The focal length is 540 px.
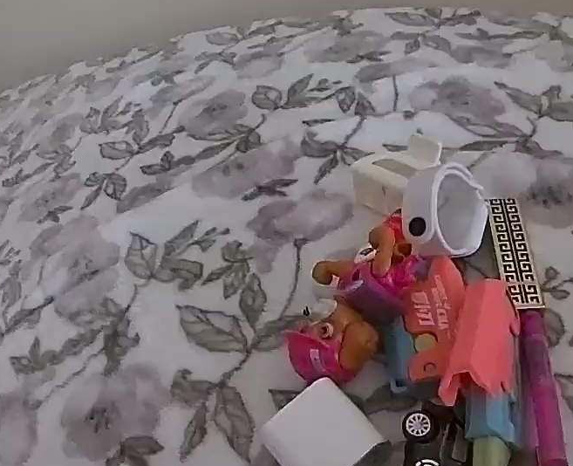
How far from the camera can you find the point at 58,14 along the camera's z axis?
0.705 metres

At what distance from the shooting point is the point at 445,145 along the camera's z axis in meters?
0.362

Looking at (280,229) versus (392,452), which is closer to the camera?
(392,452)

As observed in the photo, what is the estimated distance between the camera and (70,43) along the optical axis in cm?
73.5

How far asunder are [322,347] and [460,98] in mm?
254

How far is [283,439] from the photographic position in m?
0.219

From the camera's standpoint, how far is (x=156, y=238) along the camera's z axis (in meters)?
0.375

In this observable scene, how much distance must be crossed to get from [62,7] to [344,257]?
0.641 metres

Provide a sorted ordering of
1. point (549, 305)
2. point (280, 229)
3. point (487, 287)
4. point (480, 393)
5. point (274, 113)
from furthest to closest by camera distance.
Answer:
point (274, 113), point (280, 229), point (549, 305), point (487, 287), point (480, 393)

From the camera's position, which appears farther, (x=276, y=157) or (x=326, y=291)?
(x=276, y=157)

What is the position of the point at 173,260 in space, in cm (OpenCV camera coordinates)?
(-7.6, 1.6, 35.7)

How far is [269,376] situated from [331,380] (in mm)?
50

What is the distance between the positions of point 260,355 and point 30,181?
37.5 cm

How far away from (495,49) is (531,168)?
188 mm

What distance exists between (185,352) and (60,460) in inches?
3.95

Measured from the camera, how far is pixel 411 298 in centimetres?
25.8

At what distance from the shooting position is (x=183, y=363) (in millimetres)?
296

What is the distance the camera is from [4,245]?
1.498 feet

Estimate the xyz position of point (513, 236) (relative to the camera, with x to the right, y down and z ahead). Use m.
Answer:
(0.122, -0.002, 0.276)

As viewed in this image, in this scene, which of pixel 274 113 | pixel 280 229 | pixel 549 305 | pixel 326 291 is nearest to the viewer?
pixel 549 305

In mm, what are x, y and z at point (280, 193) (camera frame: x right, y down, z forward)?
(-5, -28, 373)

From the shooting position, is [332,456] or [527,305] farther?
[527,305]

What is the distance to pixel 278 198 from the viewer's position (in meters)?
0.370
